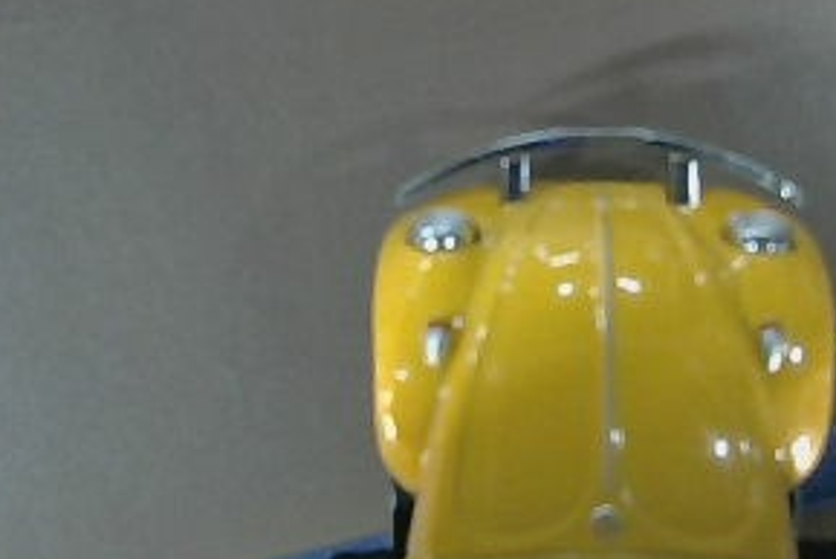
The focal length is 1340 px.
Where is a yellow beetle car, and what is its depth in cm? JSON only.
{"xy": [606, 305], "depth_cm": 13.3}
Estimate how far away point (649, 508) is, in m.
0.126
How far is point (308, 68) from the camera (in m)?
0.168
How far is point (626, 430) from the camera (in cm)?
12.9
